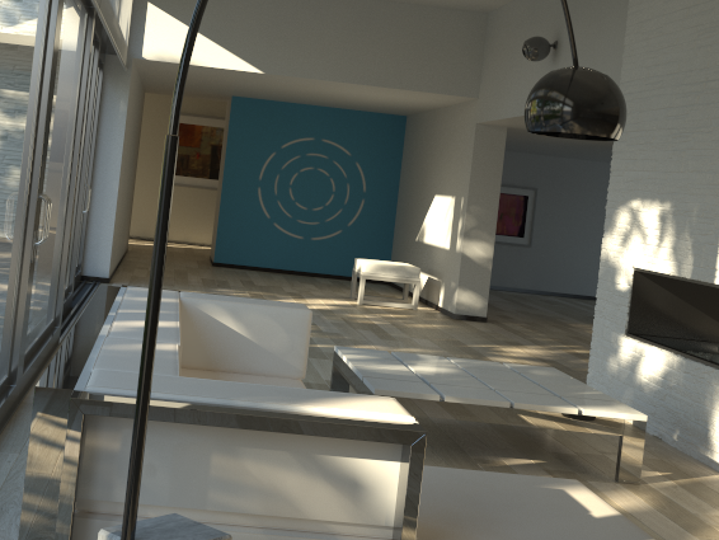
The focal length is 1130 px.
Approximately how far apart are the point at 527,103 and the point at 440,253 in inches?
352

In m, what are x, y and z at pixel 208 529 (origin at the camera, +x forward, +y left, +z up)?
(2.16, 0.29, -0.49)

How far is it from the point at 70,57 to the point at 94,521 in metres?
4.11

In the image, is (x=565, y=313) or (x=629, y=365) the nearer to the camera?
(x=629, y=365)

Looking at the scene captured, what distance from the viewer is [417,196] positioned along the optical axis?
13.5 m

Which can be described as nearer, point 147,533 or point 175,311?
point 147,533

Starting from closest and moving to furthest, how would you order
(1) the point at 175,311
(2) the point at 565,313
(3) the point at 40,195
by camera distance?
(1) the point at 175,311, (3) the point at 40,195, (2) the point at 565,313

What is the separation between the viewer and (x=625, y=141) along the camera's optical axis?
281 inches

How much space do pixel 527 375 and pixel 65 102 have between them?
288 centimetres

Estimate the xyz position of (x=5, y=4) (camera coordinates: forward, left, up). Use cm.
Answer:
(374, 122, 91)

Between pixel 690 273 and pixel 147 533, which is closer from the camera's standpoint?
pixel 147 533

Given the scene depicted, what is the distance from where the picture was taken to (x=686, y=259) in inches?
244

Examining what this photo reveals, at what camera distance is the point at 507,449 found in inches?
219

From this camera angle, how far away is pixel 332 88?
11.7m

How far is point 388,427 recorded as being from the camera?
249 centimetres

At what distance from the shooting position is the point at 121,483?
248cm

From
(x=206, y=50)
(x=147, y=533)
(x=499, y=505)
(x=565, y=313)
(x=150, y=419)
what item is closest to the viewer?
(x=147, y=533)

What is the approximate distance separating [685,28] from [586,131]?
3609mm

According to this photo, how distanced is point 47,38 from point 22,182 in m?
0.69

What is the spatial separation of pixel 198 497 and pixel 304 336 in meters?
2.04

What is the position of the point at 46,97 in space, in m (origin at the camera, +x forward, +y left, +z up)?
(4.92, 1.40, 0.77)

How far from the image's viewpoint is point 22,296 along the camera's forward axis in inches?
196

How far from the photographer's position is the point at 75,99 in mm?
6655
